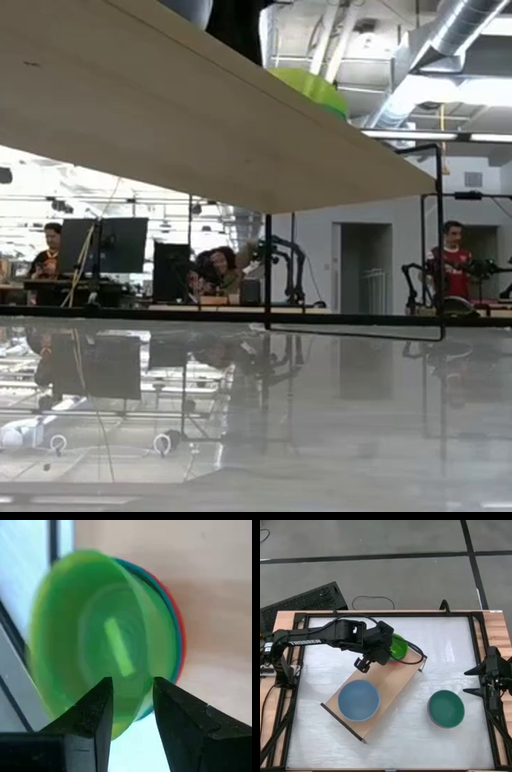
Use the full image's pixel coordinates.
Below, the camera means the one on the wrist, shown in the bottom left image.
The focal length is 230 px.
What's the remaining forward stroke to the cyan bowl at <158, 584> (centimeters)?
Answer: Approximately 5.0 cm.
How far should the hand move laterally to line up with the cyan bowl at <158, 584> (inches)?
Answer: Right: 0.7 in.
